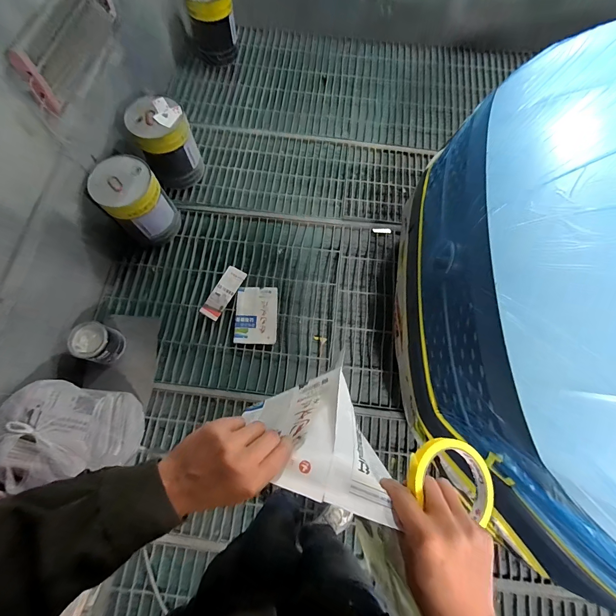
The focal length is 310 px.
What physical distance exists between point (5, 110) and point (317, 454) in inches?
54.59

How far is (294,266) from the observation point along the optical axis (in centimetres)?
164.3

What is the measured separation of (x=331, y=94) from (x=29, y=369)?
2077mm

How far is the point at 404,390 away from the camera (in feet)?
3.75

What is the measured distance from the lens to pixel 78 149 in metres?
1.29

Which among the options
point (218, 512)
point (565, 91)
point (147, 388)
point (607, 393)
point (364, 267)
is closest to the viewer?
point (607, 393)

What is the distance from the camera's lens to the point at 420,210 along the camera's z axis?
1.11m

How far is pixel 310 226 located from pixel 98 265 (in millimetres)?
1051

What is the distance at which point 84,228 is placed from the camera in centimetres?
139.3

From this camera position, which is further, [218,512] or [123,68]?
[123,68]

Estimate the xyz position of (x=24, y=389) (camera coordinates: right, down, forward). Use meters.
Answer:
(-1.005, 0.289, 1.115)

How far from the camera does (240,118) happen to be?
6.100ft

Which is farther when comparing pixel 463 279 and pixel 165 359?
pixel 165 359

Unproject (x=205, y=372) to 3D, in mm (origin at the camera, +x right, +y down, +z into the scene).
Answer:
(-470, 295, 1445)

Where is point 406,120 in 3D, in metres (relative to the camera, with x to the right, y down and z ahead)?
(0.576, -1.092, 1.832)

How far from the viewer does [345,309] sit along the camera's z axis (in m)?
1.57

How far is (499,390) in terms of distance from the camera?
2.349 ft

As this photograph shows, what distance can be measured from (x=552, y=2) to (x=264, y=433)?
8.601ft

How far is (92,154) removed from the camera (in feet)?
4.58

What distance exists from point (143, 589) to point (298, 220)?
166.3cm

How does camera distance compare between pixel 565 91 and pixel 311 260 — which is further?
pixel 311 260

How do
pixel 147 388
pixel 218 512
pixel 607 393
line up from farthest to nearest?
pixel 147 388 → pixel 218 512 → pixel 607 393

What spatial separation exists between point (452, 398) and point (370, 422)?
1.918 ft
